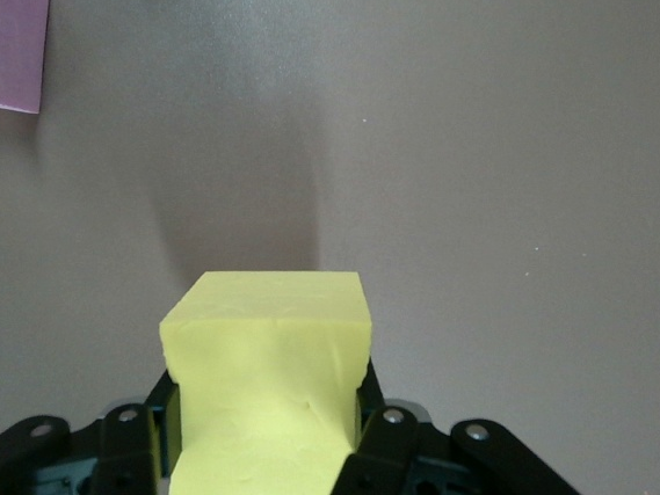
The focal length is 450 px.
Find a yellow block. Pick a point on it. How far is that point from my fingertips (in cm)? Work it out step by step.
Where the fingertips would meet: pixel (272, 391), depth ≈ 16.4 cm
Yellow block: pixel (267, 349), depth ≈ 12.8 cm
Ahead = object depth - fingertip depth = 12.8 - 16.4 = -3.6 cm
Right of the fingertips ≈ 0.1 cm
Down from the fingertips ≈ -2.6 cm
Straight-line distance = sqrt(ahead^2 + right^2 + down^2) = sqrt((-3.6)^2 + 0.1^2 + (-2.6)^2) = 4.4 cm
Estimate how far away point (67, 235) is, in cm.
22.4
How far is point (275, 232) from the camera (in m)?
0.233
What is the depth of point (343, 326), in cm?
12.7
